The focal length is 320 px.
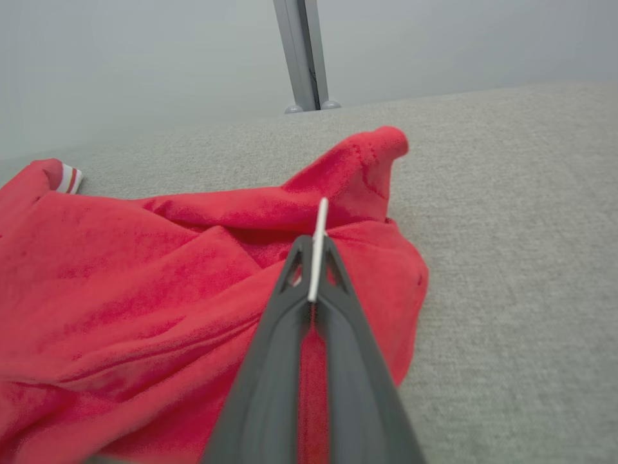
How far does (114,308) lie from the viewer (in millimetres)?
126

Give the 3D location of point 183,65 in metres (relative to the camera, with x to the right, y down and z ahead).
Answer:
(-0.224, -0.297, 0.556)

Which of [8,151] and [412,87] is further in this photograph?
[8,151]

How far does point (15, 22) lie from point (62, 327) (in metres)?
0.709

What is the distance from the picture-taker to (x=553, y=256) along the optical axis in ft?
0.458

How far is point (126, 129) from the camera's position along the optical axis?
0.661 meters

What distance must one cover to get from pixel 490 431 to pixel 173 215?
16.4cm

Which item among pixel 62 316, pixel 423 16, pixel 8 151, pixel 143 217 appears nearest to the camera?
pixel 62 316

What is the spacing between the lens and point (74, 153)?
33.7cm

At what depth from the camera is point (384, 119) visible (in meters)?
0.268

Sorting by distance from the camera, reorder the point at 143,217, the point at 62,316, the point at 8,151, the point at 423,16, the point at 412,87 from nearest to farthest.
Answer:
the point at 62,316, the point at 143,217, the point at 423,16, the point at 412,87, the point at 8,151

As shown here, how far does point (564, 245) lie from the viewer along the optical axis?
14.2 centimetres

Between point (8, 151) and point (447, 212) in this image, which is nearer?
point (447, 212)

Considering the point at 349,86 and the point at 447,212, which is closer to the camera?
the point at 447,212

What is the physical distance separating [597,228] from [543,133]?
0.096 metres

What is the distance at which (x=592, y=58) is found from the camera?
0.473 meters

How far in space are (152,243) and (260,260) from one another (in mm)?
50

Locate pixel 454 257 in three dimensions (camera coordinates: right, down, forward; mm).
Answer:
(69, 12, 148)

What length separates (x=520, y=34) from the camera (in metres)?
0.468

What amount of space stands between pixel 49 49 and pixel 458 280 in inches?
30.22

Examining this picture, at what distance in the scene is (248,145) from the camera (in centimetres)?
26.6

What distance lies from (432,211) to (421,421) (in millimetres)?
105

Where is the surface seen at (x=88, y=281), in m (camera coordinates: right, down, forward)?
(-0.095, 0.021, 0.136)
